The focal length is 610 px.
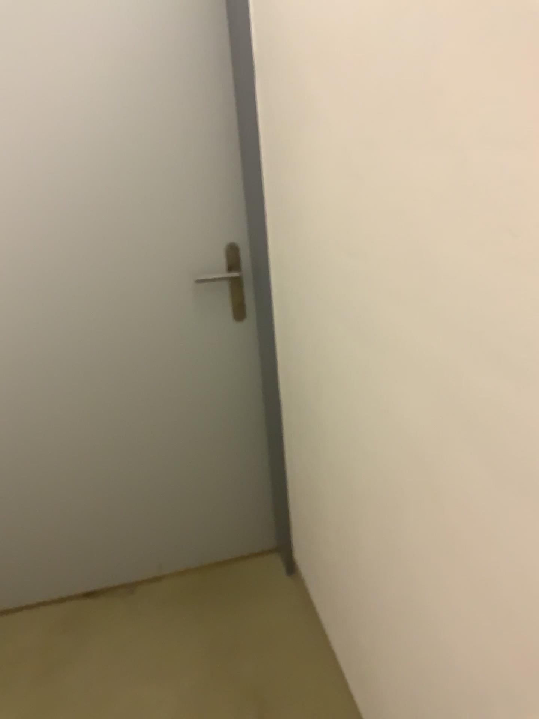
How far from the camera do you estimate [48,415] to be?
69.4 inches

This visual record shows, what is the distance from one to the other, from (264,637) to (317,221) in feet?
4.06

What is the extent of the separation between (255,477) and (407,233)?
4.38 feet

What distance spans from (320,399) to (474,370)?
658 mm

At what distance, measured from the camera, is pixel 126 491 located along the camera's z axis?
1.91 metres

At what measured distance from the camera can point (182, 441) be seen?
190cm

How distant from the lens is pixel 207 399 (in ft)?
6.13

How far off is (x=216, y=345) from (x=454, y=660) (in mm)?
1127

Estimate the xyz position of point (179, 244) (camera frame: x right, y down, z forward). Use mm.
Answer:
(-245, -297, 1677)

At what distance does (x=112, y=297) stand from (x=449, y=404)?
1150 mm

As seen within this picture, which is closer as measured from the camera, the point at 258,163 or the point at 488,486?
the point at 488,486

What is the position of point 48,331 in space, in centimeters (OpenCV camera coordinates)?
(-61, -6, 168)

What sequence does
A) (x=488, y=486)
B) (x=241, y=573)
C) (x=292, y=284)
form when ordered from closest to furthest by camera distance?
(x=488, y=486) → (x=292, y=284) → (x=241, y=573)

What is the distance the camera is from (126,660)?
1741 millimetres

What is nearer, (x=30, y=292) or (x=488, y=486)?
(x=488, y=486)

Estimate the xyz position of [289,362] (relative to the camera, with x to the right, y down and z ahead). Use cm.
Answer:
(5, 3, 156)

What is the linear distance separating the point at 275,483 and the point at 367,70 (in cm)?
142

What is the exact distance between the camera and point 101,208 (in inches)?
62.8

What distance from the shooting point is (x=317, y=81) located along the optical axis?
1.06 metres

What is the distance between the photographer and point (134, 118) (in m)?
1.53

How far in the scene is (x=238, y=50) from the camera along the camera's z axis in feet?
5.03

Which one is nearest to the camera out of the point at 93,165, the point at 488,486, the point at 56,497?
the point at 488,486

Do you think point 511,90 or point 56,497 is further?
point 56,497
